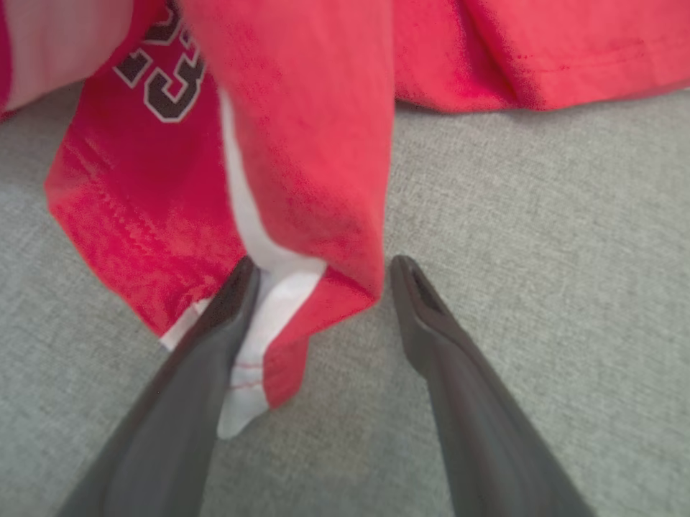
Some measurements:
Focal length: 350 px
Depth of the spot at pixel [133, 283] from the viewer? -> 8.0 cm
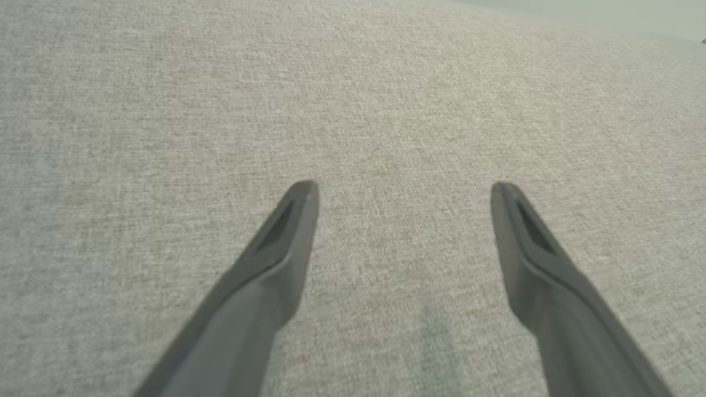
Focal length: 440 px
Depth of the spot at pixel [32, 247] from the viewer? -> 11.2 cm
